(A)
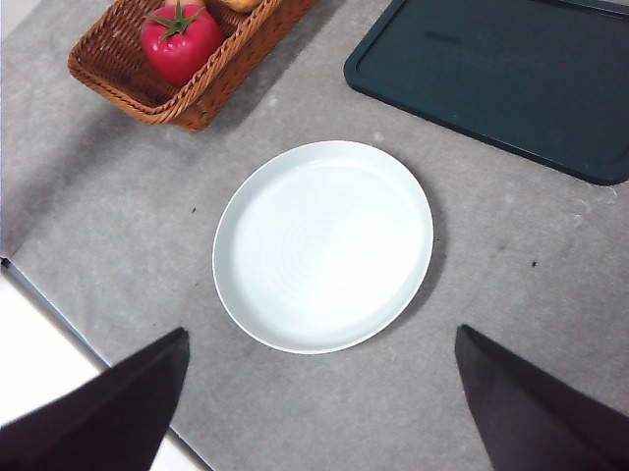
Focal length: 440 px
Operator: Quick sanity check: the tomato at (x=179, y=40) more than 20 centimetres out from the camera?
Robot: Yes.
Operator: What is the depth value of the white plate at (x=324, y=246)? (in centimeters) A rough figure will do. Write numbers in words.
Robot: Thirty-seven centimetres.
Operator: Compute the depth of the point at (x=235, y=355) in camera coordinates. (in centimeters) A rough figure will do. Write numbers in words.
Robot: Thirty-six centimetres.
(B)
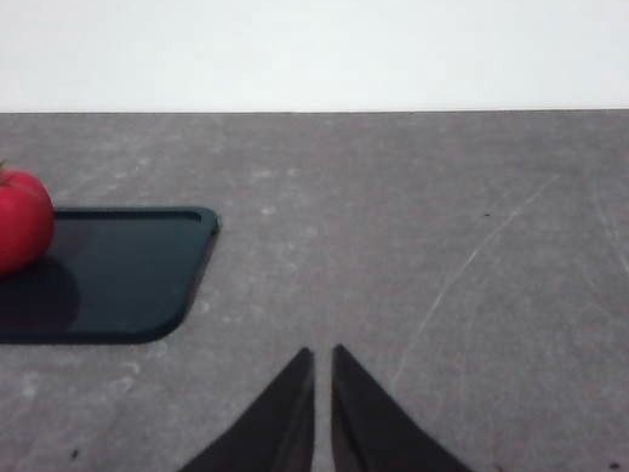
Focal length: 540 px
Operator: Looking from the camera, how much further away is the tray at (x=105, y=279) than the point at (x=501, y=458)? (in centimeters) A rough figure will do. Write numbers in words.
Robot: Twelve centimetres.
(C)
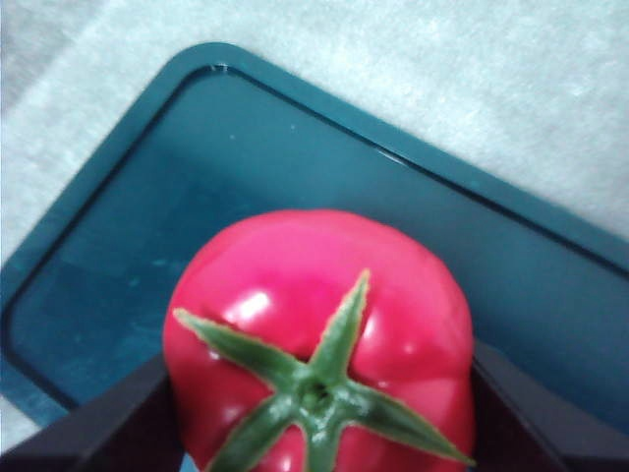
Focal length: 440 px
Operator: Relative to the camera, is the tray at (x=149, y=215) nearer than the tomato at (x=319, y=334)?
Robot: No.
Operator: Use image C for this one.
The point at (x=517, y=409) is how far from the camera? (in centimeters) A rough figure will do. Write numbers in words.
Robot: Eight centimetres.
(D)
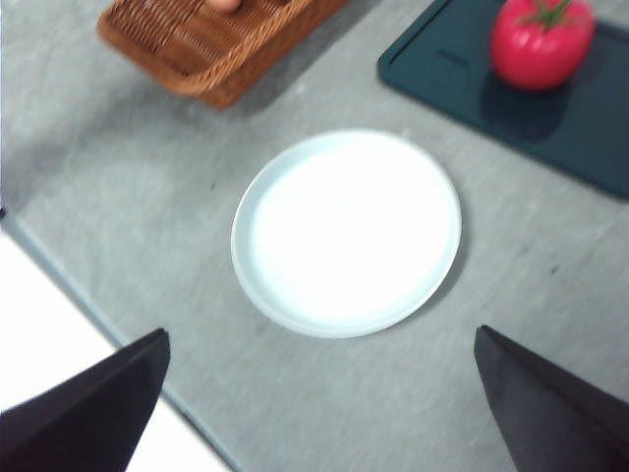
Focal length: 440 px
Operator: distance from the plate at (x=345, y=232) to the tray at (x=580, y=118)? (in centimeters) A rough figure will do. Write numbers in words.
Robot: Twenty-two centimetres.
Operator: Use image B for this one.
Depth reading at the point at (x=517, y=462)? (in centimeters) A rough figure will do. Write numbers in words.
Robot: Twenty-five centimetres.
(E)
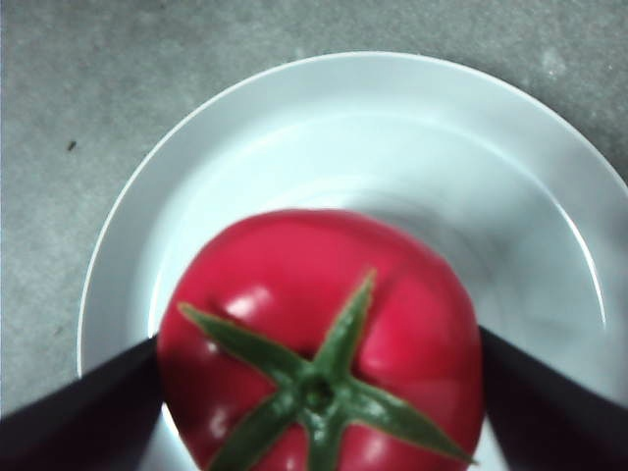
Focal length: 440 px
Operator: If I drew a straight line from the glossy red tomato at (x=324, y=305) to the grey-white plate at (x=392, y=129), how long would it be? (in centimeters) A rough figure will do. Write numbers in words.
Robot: Eight centimetres.
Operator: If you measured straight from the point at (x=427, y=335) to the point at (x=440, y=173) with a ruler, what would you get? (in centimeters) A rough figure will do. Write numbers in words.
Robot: Seven centimetres.
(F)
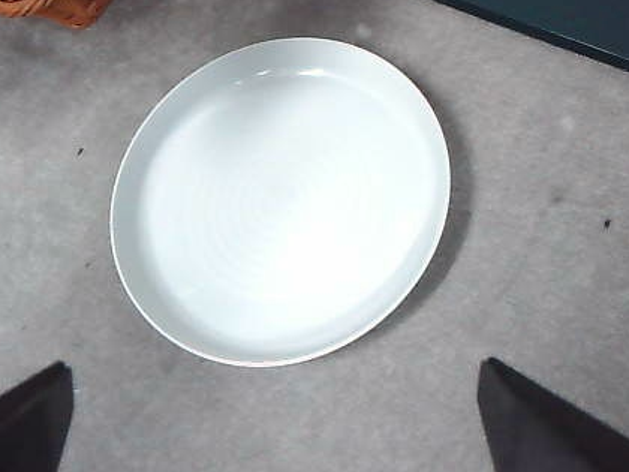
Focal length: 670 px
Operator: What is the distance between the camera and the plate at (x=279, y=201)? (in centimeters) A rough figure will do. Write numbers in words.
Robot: Thirty-seven centimetres.
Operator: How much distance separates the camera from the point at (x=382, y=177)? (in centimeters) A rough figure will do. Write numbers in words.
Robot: Thirty-six centimetres.
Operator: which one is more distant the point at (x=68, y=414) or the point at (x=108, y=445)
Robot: The point at (x=108, y=445).
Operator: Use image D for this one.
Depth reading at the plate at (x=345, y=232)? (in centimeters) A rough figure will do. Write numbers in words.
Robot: Thirty-seven centimetres.
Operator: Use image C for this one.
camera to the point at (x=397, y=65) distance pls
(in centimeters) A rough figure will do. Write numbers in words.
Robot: Nineteen centimetres.
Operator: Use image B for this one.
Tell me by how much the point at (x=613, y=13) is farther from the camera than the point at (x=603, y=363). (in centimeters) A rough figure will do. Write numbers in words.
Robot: Thirty-four centimetres.
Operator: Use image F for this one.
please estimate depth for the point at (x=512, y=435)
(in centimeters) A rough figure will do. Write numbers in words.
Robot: Eleven centimetres.
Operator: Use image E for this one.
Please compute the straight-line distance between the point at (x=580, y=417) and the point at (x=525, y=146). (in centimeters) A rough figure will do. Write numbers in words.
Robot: Nine centimetres.
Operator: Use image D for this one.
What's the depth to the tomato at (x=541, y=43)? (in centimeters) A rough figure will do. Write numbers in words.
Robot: Thirty-four centimetres.
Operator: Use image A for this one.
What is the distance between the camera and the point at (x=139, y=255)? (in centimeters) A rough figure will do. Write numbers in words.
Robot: Forty-three centimetres.
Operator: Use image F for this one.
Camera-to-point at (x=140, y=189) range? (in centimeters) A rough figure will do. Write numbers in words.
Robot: Thirty-eight centimetres.
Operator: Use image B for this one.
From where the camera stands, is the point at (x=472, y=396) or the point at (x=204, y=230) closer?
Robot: The point at (x=472, y=396).
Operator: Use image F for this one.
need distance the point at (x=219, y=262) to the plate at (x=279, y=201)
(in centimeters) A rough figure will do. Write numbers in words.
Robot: Five centimetres.
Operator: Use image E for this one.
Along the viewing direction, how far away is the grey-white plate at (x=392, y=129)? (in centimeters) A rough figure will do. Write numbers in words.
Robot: Fifteen centimetres.
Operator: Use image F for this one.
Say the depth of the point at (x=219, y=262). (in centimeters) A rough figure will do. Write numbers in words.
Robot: Thirty-six centimetres.
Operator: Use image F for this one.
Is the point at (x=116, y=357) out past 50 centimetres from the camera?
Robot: No.
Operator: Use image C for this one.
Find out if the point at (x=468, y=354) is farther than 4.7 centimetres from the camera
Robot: Yes.
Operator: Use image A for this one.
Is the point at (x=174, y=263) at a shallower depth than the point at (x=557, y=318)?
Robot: No.
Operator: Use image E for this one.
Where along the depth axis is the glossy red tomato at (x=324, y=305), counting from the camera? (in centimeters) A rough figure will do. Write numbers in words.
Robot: Nine centimetres.
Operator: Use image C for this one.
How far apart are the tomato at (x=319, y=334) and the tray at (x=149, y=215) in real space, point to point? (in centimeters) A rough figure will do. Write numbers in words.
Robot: Thirteen centimetres.
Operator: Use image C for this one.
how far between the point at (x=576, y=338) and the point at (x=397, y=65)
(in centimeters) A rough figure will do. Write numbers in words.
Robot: Thirteen centimetres.
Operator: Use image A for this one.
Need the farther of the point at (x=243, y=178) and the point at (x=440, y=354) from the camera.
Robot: The point at (x=243, y=178).
